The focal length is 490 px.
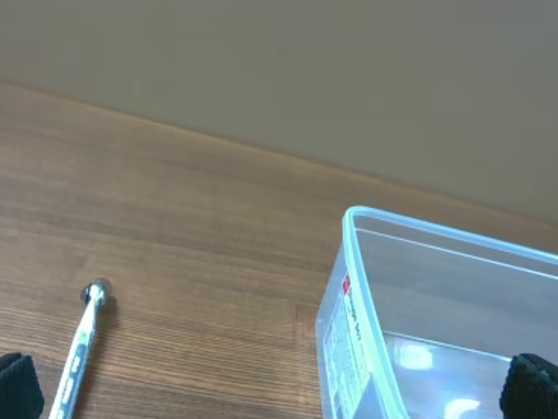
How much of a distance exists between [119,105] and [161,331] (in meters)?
0.353

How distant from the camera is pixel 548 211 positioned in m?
0.677

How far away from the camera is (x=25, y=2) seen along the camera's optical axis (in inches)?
20.73

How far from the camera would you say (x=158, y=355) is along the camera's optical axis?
307 millimetres

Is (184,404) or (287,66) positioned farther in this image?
(287,66)

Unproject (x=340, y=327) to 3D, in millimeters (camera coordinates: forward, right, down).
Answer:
(293, 36, 70)

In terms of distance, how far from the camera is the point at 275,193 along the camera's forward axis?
1.738 ft

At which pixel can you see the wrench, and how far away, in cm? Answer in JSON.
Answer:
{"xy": [78, 362], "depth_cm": 26.9}

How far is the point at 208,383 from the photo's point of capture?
0.986ft

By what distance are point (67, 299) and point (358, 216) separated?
0.201 metres

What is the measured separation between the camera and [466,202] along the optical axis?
0.664m

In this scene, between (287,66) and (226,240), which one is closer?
(226,240)

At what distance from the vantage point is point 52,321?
12.00 inches

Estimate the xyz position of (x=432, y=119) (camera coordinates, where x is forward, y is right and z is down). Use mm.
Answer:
(602, 188, -111)

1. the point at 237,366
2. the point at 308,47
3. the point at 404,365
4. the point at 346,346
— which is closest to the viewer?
the point at 346,346

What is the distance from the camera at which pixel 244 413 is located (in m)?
0.290

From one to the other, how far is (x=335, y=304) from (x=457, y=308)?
0.121 metres

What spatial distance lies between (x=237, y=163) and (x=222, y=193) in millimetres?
76
